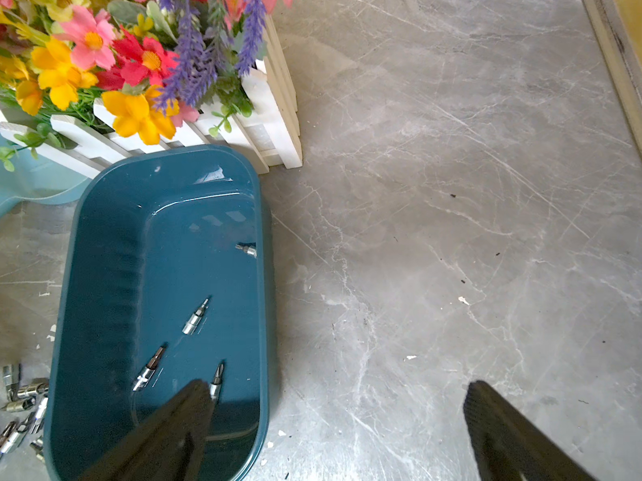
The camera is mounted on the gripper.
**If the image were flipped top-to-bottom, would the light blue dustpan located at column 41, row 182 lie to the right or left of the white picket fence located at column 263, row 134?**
left

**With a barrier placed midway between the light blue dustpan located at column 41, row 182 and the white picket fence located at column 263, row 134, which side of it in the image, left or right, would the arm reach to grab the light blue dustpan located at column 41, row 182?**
left

